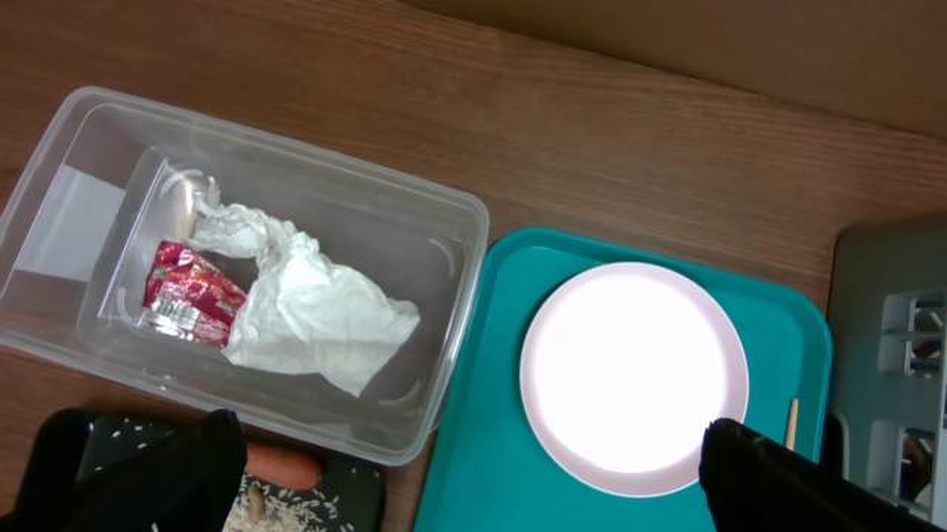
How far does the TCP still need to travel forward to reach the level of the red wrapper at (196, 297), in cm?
26.1 centimeters
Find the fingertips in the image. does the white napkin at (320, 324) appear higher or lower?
higher
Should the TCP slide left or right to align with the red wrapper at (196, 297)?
left
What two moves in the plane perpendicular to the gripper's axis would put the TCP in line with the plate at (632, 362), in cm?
13.3 centimeters to the right and 18.0 centimeters down
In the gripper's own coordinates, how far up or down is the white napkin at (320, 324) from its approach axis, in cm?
13.4 centimeters down
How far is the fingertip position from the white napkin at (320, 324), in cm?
30.6 centimeters
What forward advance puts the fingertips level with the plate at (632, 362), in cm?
25.9 centimeters
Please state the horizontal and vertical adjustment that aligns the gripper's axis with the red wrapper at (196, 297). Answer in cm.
22.3 centimeters to the left and 11.8 centimeters down
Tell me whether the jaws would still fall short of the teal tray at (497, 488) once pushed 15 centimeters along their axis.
yes
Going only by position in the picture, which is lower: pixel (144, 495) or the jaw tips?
pixel (144, 495)
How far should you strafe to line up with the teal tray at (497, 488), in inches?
0.7 inches to the right
